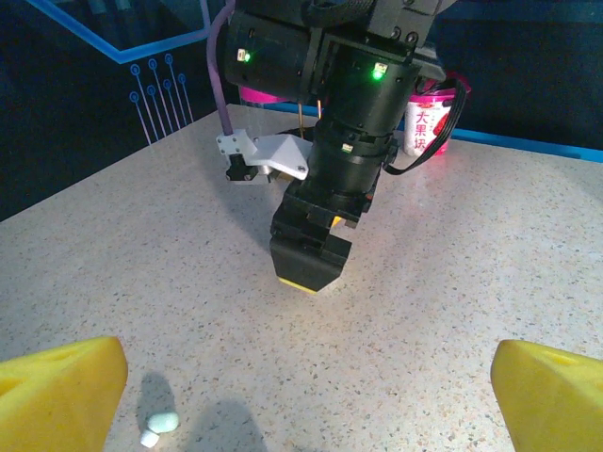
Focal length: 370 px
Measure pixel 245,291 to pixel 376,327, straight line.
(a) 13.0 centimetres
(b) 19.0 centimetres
a
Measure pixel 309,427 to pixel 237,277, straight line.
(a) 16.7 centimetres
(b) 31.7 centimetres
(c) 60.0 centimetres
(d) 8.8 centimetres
a
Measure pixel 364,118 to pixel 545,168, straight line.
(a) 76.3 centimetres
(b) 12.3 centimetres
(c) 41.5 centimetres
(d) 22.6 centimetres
c
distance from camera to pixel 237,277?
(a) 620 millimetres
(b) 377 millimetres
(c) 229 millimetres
b
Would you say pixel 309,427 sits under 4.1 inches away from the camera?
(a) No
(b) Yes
a
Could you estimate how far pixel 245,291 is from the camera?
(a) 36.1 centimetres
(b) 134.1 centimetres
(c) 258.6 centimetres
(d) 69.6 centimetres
a
